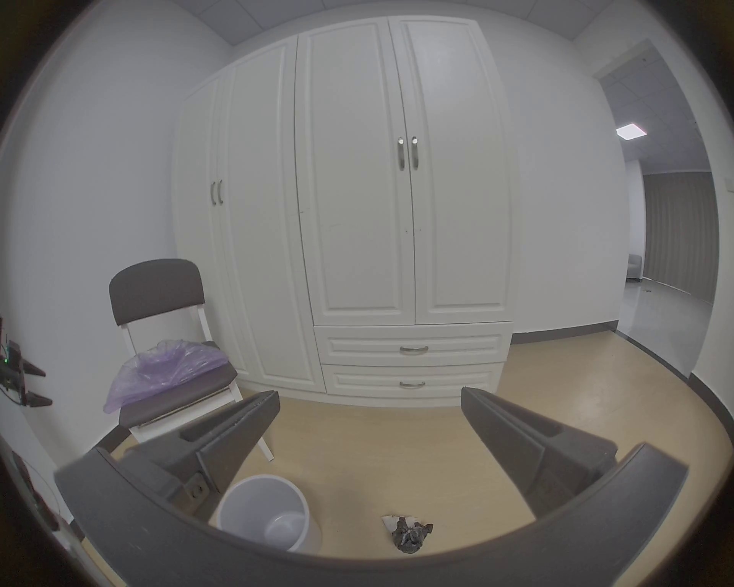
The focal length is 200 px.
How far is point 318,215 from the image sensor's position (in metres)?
0.661

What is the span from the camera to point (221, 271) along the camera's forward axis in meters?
0.784

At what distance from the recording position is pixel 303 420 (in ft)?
2.665

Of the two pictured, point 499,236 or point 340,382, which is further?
point 340,382

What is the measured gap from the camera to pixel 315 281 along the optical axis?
0.730 metres

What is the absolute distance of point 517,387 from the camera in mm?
846

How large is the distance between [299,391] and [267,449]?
0.357 m

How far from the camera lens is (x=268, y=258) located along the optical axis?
73.2 cm

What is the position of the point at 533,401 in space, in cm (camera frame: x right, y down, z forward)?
(82.6, 53.1, 72.4)

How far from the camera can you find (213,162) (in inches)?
25.30

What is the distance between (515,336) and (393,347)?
1.077 metres

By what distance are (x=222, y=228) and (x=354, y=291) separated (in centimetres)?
64.5

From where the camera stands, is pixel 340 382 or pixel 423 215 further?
pixel 340 382

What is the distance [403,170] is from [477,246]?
0.357 m

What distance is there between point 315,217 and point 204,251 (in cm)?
60.5

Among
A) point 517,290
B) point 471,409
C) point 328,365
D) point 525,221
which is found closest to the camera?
point 471,409

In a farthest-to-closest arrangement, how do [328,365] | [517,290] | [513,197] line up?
[328,365]
[517,290]
[513,197]

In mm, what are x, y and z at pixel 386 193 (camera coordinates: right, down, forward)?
(65, -333, 610)

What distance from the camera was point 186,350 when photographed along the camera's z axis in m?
0.475

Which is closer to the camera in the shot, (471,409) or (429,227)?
(471,409)

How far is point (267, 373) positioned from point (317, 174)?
94.6cm

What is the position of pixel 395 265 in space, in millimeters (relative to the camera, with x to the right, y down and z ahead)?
(101, -100, 674)

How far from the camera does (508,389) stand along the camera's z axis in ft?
2.780
